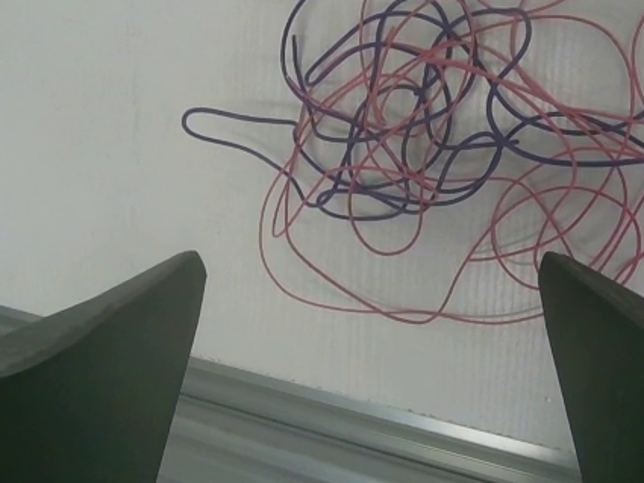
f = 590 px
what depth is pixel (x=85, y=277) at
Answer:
356 mm
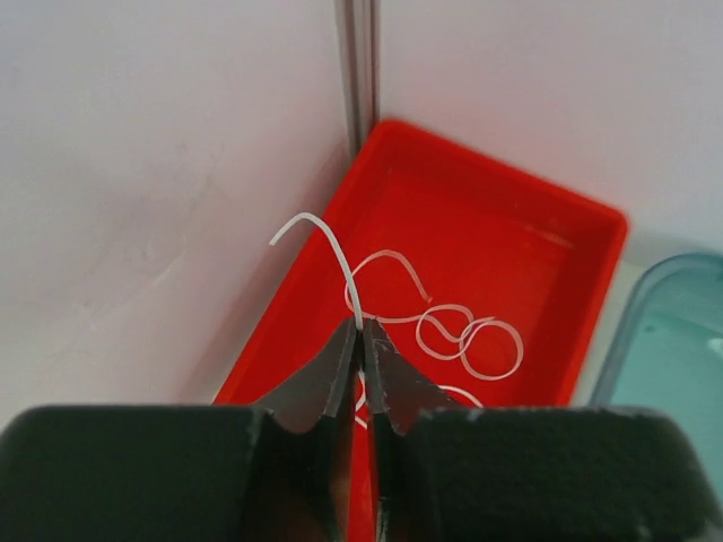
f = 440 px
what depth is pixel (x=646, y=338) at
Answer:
468 mm
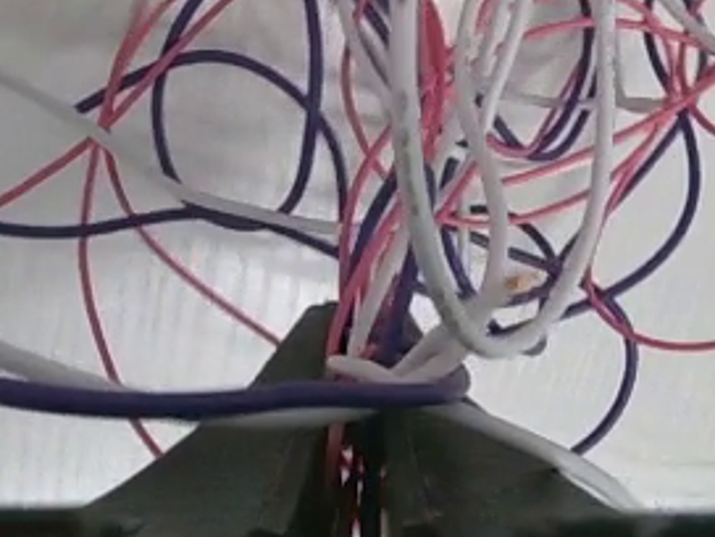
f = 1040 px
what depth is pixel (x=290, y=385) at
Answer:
102 mm
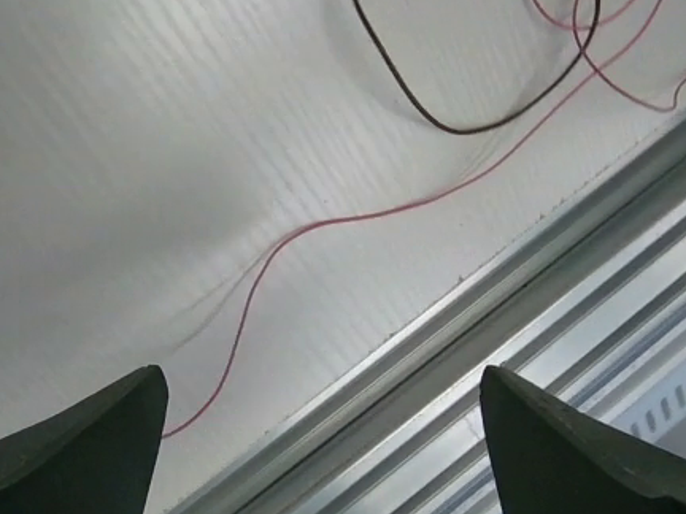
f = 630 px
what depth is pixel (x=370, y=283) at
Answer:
243 mm
